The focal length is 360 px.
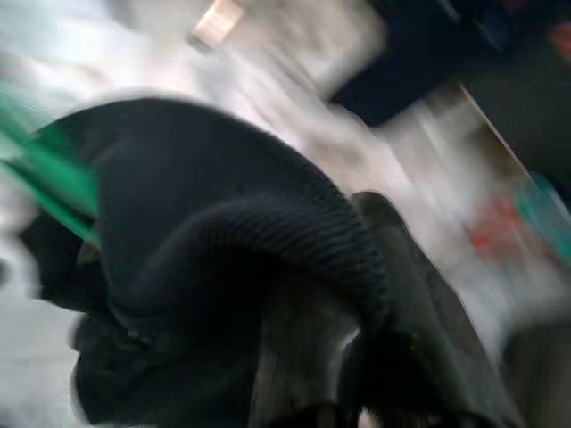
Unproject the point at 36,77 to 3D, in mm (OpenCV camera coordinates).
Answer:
(-612, -327, 881)

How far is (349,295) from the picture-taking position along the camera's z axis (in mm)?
56

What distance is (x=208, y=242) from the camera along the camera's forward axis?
6.6cm

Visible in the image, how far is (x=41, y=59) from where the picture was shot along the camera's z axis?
89.5cm

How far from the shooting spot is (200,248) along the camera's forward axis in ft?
0.220

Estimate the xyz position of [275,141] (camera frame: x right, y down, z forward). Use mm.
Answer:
(-2, -14, 72)

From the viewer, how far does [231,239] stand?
0.205 feet

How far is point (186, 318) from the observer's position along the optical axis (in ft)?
0.267

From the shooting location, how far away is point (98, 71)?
934 mm

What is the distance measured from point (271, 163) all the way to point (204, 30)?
3.957ft

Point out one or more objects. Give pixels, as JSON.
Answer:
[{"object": "black garment", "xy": [242, 295]}]

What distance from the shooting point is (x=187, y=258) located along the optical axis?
2.75 inches

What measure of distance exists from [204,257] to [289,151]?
0.026 metres
